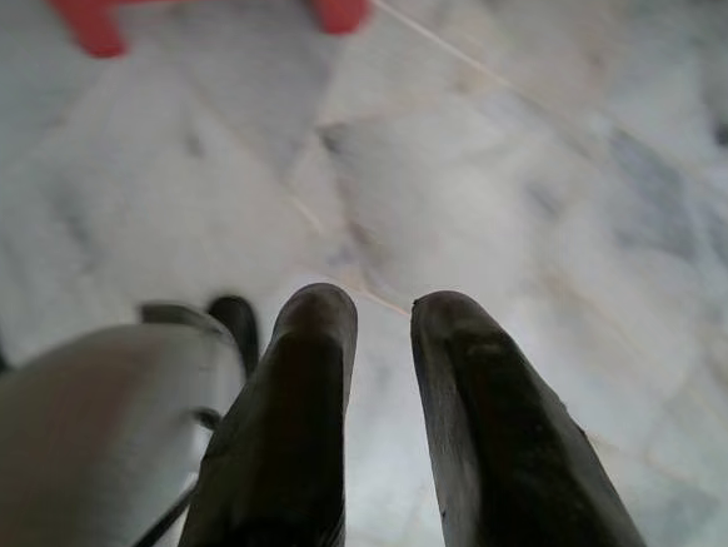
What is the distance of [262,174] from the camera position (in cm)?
57.8

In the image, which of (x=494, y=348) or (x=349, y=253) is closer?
(x=494, y=348)

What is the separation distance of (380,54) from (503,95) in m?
0.154

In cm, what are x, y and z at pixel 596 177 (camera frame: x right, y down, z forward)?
(28.7, -12.0, 62.7)

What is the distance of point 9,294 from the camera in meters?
0.562

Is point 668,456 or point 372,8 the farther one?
point 668,456

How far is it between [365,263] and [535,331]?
0.771 feet

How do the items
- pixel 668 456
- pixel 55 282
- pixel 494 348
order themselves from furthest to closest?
pixel 668 456, pixel 55 282, pixel 494 348

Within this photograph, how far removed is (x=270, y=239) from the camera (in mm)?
586

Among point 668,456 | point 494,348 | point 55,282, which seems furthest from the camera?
point 668,456

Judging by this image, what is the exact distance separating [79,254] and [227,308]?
17.8 centimetres

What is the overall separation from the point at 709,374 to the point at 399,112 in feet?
1.776

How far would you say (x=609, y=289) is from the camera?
0.644 metres

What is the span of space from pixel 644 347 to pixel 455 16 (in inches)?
18.88

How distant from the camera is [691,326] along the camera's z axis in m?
0.664

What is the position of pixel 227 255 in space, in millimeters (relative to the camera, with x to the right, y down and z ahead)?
(-160, -21, 582)

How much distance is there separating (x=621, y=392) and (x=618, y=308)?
0.113 m

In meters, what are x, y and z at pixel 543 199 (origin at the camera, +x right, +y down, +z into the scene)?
(0.220, -0.091, 0.620)

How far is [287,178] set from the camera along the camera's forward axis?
0.582m

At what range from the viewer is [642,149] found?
0.636m

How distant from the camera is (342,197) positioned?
0.592 meters

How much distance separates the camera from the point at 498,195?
2.012 feet

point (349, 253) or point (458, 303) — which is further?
point (349, 253)
